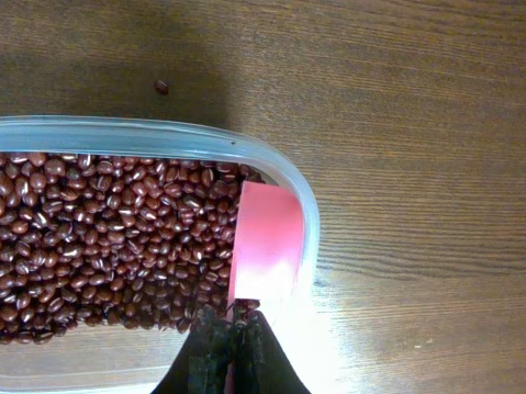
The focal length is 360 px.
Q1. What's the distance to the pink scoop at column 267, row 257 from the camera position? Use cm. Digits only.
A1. 14.1

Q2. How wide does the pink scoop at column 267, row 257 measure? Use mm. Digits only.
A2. 27

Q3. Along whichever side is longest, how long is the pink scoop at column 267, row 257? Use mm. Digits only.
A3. 46

